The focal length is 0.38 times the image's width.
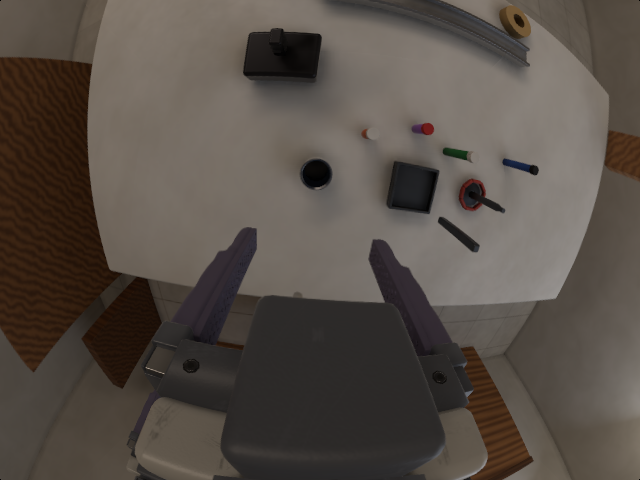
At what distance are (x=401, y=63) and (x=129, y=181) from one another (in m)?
0.662

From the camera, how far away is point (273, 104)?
1.316ft

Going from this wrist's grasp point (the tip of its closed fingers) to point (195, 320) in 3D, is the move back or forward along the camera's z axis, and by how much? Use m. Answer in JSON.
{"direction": "back", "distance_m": 0.092}

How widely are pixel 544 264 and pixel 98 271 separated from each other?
246.4 centimetres

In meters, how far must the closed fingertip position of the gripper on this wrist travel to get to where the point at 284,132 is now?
0.336

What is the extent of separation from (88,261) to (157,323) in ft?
2.695

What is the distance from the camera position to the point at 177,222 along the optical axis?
1.625 feet

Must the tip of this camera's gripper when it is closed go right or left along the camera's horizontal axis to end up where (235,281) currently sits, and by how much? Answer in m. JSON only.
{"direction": "left", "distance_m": 0.039}

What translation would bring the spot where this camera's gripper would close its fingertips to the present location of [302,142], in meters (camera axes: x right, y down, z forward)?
(-0.029, -0.190, 0.266)

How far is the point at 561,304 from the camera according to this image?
56.24 inches

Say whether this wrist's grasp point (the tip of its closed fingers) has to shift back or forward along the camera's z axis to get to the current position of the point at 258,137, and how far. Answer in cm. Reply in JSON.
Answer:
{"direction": "forward", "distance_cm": 25.9}

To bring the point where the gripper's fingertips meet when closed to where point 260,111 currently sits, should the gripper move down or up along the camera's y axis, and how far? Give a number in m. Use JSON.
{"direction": "up", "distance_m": 0.249}

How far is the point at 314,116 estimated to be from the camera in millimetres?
413

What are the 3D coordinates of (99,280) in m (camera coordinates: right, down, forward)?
(-1.605, 0.295, 1.213)

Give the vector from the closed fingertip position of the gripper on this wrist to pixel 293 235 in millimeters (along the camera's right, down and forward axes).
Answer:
(-53, -13, 346)

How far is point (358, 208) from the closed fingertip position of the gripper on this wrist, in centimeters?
34.1

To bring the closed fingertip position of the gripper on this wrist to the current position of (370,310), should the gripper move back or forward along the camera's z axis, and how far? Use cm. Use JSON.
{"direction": "back", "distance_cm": 12.1}

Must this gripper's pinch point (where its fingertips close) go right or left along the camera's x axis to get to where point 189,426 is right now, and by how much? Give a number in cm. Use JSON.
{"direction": "left", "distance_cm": 2.3}

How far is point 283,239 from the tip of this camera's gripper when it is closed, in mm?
358

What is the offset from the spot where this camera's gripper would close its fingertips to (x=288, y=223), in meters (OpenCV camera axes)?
(-0.062, -0.038, 0.335)
